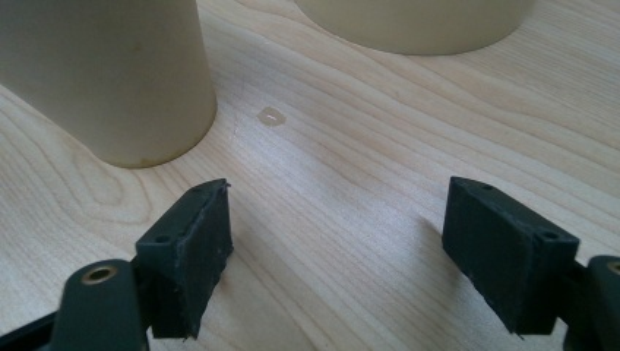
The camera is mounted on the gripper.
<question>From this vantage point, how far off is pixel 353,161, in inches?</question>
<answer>4.7 in.</answer>
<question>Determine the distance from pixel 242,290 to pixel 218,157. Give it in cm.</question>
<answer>Roughly 5.0 cm.</answer>
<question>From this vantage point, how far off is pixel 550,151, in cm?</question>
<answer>12.2 cm.</answer>
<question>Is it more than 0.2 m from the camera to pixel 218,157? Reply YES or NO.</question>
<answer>NO.</answer>
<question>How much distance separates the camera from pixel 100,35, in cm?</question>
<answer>Roughly 7.2 cm from the viewpoint.</answer>
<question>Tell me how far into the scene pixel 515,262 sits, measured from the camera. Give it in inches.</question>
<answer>2.5 in or so.</answer>
